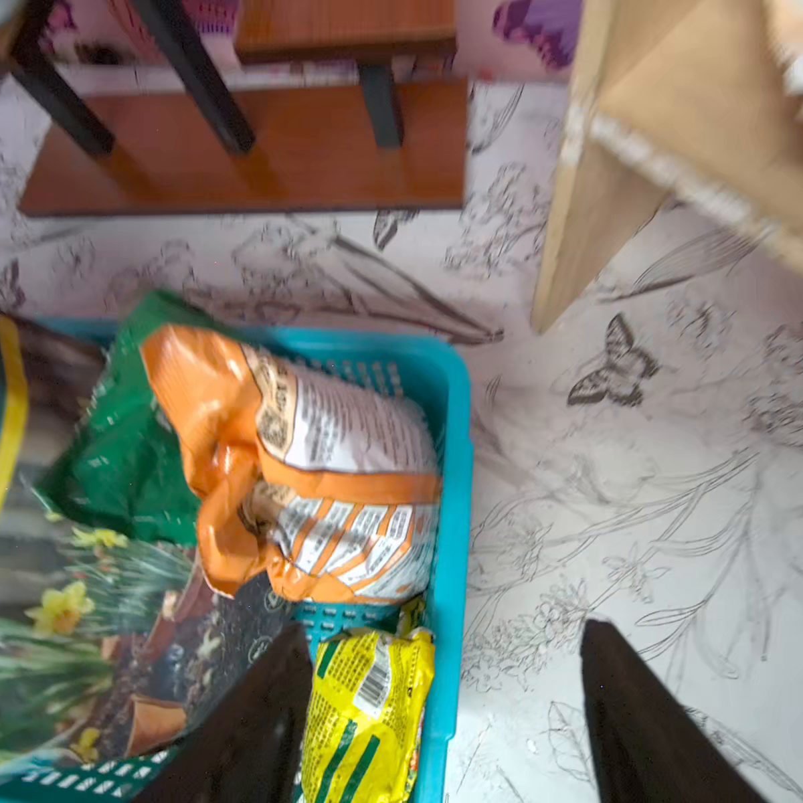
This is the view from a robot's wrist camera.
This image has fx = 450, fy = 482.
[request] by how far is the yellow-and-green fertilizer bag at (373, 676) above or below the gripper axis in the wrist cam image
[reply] down 141 millimeters
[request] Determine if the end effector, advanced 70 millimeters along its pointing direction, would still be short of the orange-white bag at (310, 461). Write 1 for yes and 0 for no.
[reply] 1
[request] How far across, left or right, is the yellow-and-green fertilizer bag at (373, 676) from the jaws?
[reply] left 41 millimeters
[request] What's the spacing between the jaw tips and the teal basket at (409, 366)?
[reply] 211 millimeters
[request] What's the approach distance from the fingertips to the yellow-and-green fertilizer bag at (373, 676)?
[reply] 87 millimeters
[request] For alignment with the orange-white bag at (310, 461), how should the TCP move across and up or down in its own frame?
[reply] left 61 millimeters, down 23 millimeters
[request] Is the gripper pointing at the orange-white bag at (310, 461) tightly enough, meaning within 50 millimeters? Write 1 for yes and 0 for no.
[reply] 0
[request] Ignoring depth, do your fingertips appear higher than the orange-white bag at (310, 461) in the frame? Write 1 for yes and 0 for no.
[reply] 0
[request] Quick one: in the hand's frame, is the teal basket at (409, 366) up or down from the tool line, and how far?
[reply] down 28 millimeters
